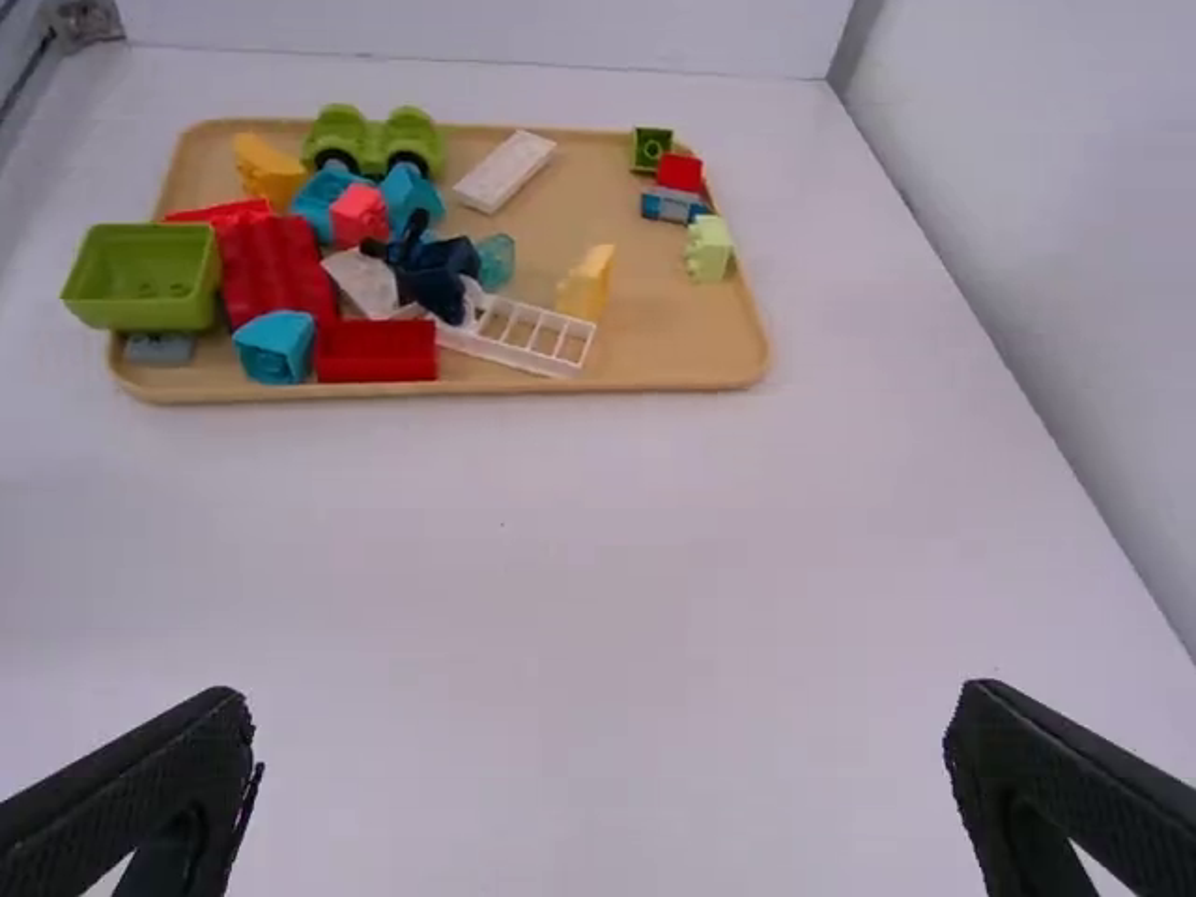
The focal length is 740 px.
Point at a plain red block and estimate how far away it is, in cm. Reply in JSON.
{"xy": [355, 350], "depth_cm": 39.5}
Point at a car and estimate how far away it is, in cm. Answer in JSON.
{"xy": [342, 139], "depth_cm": 50.4}
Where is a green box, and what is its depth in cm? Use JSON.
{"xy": [139, 279], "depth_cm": 40.5}
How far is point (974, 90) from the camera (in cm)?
55.7
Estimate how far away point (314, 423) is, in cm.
39.4
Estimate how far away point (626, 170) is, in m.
0.572
